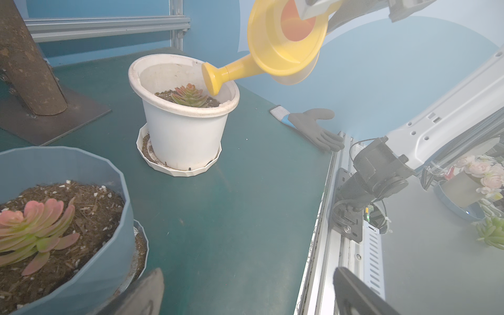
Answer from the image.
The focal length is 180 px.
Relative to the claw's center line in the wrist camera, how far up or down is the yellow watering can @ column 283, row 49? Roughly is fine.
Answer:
Up: 11 centimetres
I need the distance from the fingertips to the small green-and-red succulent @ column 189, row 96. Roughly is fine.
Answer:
27 centimetres
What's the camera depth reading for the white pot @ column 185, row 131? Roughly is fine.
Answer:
26 centimetres
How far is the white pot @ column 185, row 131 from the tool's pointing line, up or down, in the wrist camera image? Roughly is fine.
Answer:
Up: 2 centimetres
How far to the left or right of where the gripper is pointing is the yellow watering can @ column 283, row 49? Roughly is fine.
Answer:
Right: 4 centimetres
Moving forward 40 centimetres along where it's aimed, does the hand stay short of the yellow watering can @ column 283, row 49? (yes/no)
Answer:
No
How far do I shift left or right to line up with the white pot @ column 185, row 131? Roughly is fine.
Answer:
Left: 10 centimetres
